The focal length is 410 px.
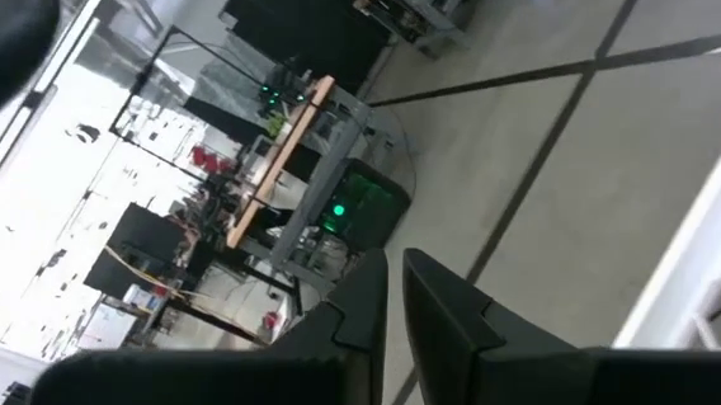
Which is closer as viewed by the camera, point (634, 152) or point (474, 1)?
point (634, 152)

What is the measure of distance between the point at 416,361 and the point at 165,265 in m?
3.297

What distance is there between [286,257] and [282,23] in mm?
2353

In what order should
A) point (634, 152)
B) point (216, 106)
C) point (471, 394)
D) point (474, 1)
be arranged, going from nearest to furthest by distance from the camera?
point (471, 394) < point (634, 152) < point (474, 1) < point (216, 106)

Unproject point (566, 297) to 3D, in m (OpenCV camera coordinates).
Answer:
(0.713, 0.329, 1.421)

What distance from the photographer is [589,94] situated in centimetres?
181.1

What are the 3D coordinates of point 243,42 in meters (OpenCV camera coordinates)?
(-1.119, -1.523, 3.882)

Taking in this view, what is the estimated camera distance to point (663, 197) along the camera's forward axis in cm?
129.8

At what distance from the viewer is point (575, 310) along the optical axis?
136.8cm

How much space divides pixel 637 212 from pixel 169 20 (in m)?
4.007

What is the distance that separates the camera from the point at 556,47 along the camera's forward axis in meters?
2.186

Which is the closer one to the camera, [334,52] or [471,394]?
[471,394]

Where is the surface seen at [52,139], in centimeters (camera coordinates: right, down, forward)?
(-275.8, -56.8, 362.3)

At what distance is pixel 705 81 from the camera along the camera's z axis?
137.0 centimetres

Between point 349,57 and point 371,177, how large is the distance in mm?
1934

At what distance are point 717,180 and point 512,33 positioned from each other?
113.75 inches

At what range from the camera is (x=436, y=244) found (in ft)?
7.558

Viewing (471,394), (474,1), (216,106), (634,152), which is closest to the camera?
(471,394)

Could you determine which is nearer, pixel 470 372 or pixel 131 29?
pixel 470 372

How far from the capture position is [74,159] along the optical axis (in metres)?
3.680

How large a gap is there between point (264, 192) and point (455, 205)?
1.251 metres

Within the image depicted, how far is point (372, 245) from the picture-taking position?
2847 mm

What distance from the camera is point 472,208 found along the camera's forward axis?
2.162 m
